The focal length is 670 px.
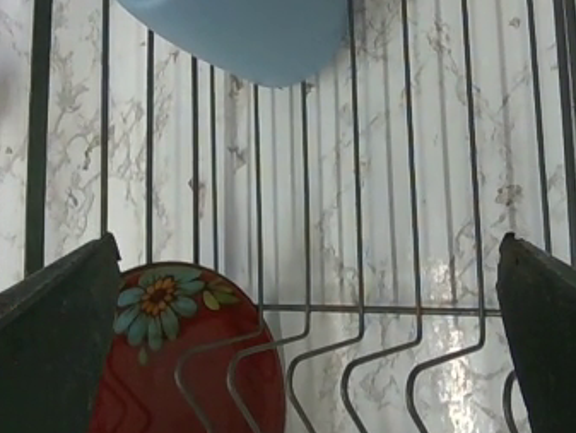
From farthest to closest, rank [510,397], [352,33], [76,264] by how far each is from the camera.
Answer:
[352,33] → [510,397] → [76,264]

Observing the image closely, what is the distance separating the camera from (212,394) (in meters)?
0.34

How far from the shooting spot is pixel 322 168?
1.202 ft

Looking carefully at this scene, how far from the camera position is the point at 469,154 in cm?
32.1

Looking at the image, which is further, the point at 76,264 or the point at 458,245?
the point at 458,245

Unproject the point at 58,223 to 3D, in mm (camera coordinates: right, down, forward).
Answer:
(-163, 4, 486)

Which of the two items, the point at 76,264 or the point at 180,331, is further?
the point at 180,331

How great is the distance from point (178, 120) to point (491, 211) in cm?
20.8

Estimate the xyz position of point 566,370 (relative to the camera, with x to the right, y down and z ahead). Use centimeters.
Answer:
(4.6, 2.5, 10.9)

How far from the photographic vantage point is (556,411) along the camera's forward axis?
115 mm

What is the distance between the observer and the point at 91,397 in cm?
13.5

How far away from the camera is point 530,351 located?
0.13m

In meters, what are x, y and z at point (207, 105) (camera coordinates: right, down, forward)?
(-0.049, -0.069, 0.413)

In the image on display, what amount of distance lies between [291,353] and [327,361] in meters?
0.02

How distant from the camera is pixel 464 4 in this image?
0.32m

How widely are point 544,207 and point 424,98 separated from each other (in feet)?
0.27

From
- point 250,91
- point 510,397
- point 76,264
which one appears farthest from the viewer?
point 250,91

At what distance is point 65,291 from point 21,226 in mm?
422

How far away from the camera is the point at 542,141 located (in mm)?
298

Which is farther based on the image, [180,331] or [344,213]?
[344,213]

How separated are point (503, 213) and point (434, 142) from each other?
1.92 inches

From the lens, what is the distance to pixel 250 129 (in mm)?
394

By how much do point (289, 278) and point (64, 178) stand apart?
204 millimetres
